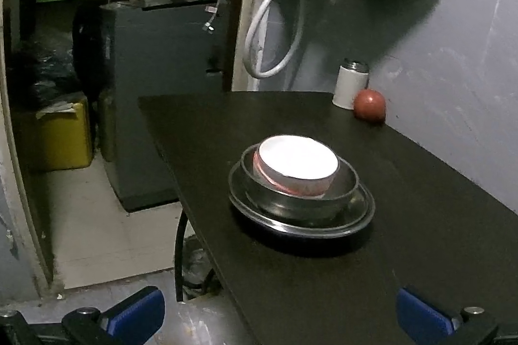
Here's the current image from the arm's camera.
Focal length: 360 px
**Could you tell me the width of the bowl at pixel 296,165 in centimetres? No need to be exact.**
9

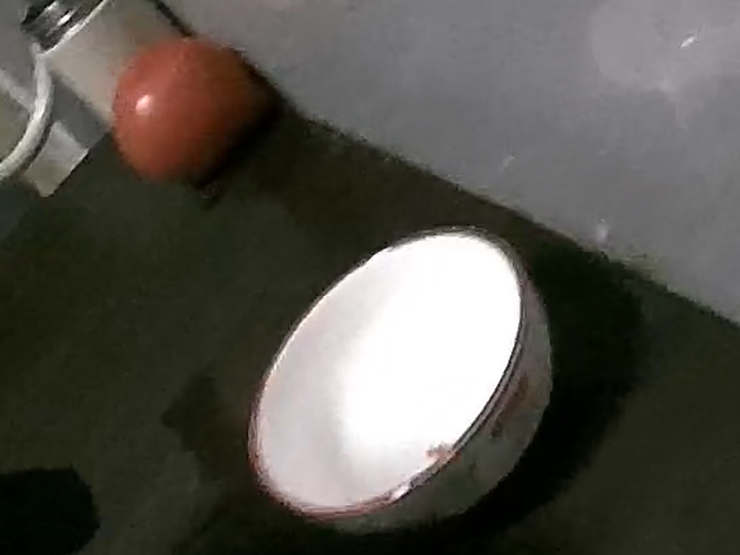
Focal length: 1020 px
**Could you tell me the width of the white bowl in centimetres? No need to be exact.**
8

